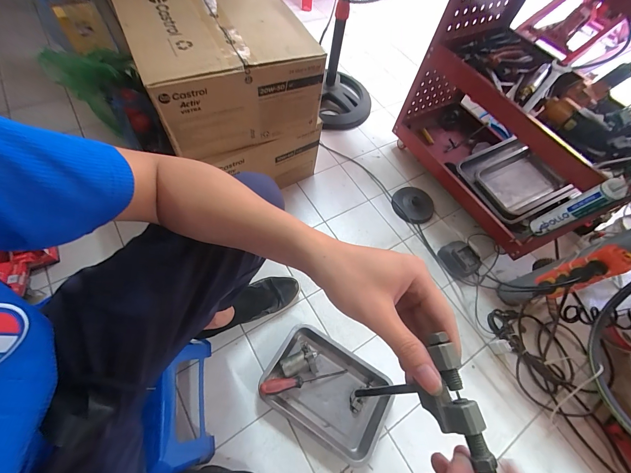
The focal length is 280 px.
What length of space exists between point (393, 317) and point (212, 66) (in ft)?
1.98

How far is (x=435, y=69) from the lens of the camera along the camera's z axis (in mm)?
909

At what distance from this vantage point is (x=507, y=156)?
99.2cm

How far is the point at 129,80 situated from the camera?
2.729ft

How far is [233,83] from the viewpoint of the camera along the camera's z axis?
0.58 m

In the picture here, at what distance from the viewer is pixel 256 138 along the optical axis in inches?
29.46

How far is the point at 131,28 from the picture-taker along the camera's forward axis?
56.7cm

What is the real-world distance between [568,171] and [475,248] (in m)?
0.39

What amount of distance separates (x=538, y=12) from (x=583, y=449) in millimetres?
1812

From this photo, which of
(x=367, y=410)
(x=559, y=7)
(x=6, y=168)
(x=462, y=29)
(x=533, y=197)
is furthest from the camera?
(x=559, y=7)

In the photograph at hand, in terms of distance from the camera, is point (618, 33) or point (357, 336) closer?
point (357, 336)

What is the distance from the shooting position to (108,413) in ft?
0.98

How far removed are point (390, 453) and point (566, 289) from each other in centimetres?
57.7

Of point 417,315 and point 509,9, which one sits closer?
point 417,315

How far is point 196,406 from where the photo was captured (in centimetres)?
67.3

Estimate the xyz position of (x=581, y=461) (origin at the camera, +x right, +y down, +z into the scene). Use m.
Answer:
(0.673, 0.568, 0.696)

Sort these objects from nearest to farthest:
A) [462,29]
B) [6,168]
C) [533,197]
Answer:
[6,168], [462,29], [533,197]

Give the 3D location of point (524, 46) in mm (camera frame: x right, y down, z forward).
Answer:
(631, -574, 833)

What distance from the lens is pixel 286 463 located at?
645 mm

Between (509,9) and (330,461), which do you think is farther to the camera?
(509,9)

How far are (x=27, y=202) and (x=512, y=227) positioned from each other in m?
1.11

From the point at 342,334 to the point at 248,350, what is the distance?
0.869ft

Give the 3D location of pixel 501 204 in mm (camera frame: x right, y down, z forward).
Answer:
(630, -107, 934)
